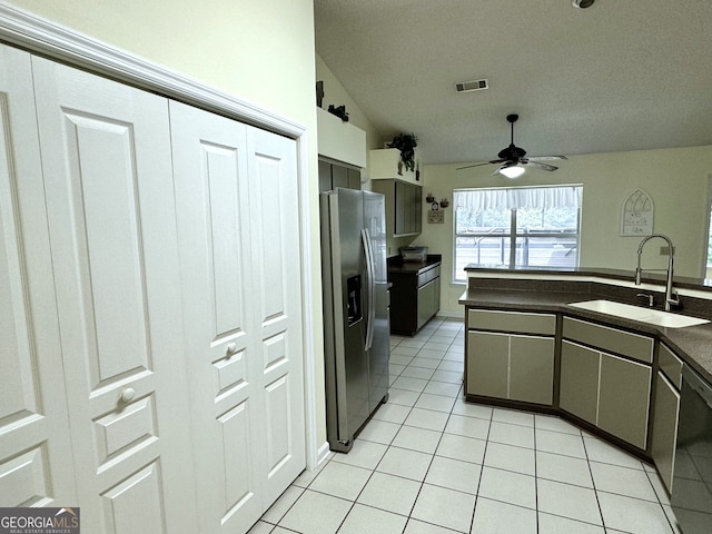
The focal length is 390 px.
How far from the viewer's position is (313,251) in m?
2.32

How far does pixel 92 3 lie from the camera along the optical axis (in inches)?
44.8

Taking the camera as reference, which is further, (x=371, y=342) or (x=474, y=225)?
(x=474, y=225)

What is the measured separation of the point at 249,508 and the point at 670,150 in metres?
6.18

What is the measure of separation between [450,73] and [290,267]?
2731 mm

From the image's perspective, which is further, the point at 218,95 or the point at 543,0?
the point at 543,0

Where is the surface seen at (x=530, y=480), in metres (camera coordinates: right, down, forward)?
(1.01, 1.23, 2.24)

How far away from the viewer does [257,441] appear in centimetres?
192

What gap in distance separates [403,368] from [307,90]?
2860 millimetres

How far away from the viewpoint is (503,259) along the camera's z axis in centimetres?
600

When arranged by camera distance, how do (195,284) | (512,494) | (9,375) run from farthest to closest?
(512,494)
(195,284)
(9,375)

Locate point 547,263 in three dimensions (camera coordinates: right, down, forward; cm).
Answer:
(287, -6, 578)

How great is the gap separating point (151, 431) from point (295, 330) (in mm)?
940

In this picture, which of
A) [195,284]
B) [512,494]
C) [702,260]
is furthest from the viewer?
[702,260]

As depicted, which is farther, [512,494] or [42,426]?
[512,494]

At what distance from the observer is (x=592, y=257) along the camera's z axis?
5.48 meters

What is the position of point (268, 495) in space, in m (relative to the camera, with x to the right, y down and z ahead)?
(-0.45, 1.19, 2.01)

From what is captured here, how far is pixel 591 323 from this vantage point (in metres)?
2.62

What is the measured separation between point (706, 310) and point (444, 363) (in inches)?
89.8

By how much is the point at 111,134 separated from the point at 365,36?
8.65 feet

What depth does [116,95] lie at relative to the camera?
1.23 m

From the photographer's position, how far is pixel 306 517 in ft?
6.48

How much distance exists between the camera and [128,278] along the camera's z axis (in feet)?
4.22
